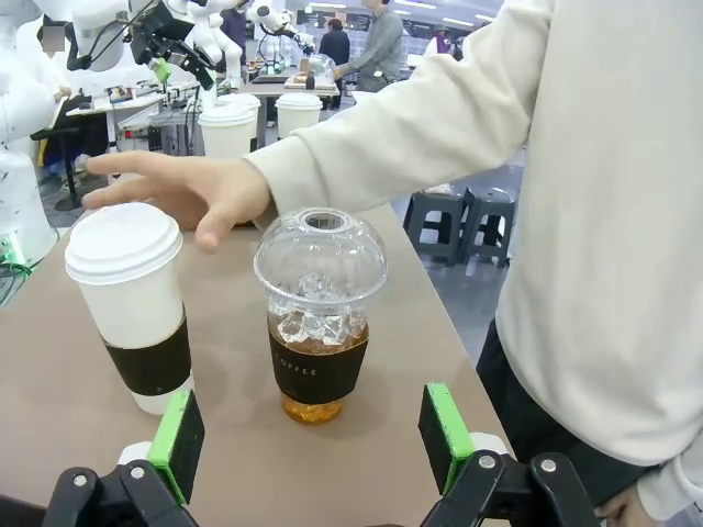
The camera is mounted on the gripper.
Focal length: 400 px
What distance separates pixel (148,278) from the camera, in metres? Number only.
0.235
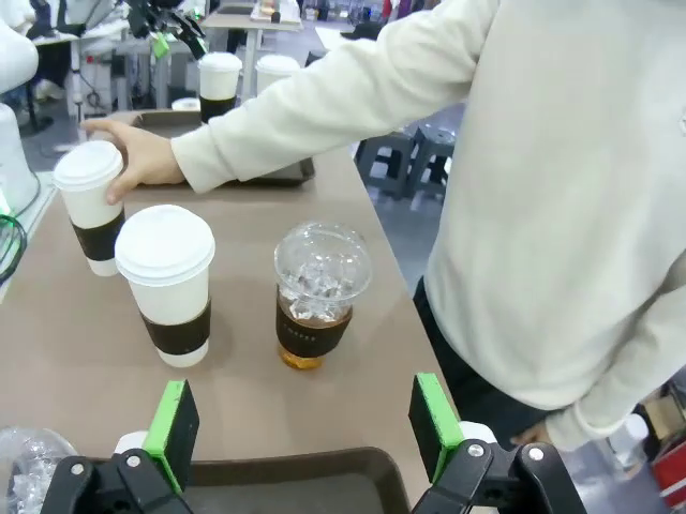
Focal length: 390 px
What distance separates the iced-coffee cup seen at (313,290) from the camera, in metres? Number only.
0.326
